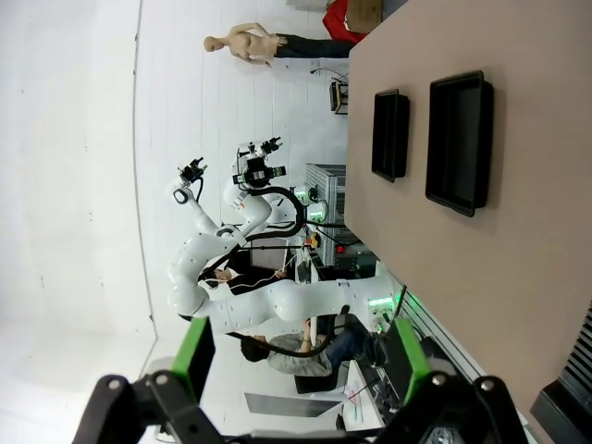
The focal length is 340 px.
Is the point at (267, 39) nearer the camera than the point at (336, 110) is? yes
What's the distance from my viewpoint to the point at (42, 289)? No need to be exact. 3.6 metres
Find which of the point at (462, 98) and the point at (12, 211) lies farther from the camera. the point at (12, 211)
Please report the distance between the lens and the point at (82, 363). No need to be exact. 3.2 metres
Is the point at (215, 41) less than 2 metres from the camera? no
I'm wondering how far the point at (267, 39) is from the point at (42, 289). No need to be exact. 4.3 metres
